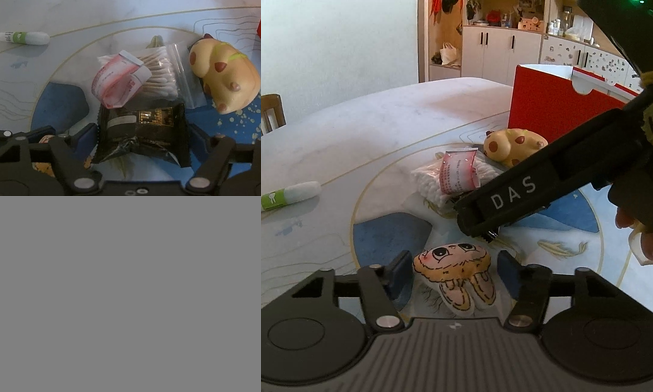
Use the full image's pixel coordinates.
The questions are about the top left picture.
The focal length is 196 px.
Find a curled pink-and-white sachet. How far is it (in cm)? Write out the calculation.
Location: (118, 83)
Opposite edges: (99, 100), (139, 59)
Span in the image = √((139 − 99)² + (100 − 59)²) = 57 px
Physical span ≈ 4.4 cm
Distance from the camera = focal length × physical span / span in the image = 196 × 4.4 / 57 = 15.1 cm
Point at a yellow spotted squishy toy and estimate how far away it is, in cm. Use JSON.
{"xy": [223, 80], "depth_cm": 13.5}
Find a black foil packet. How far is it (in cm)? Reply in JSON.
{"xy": [144, 133], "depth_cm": 12.0}
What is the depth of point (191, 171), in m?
0.14
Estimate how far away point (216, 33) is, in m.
0.21
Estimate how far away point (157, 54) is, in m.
0.18
